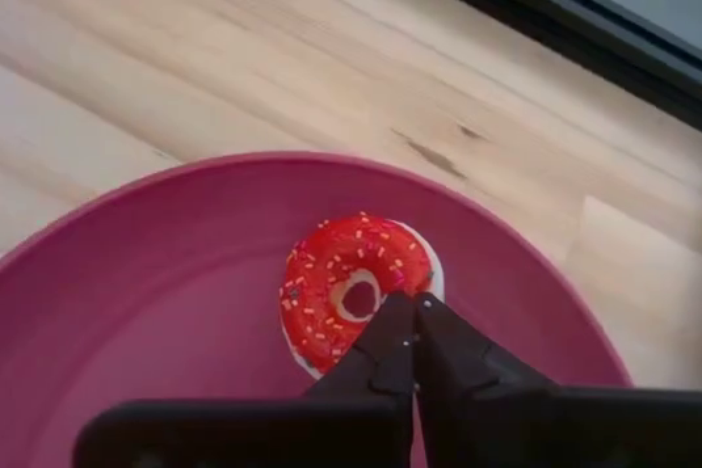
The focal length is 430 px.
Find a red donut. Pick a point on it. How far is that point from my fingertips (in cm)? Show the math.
Where the fingertips would meet: pixel (411, 312), depth ≈ 10.9 cm
Red donut: pixel (362, 248), depth ≈ 11.9 cm
Ahead = object depth - fingertip depth = 11.9 - 10.9 = 1.0 cm
Right of the fingertips ≈ -1.2 cm
Down from the fingertips ≈ -1.6 cm
Straight-line distance = sqrt(ahead^2 + right^2 + down^2) = sqrt(1.0^2 + (-1.2)^2 + (-1.6)^2) = 2.2 cm
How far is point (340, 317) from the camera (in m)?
0.116
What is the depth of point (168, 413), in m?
0.034
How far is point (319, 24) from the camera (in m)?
0.176
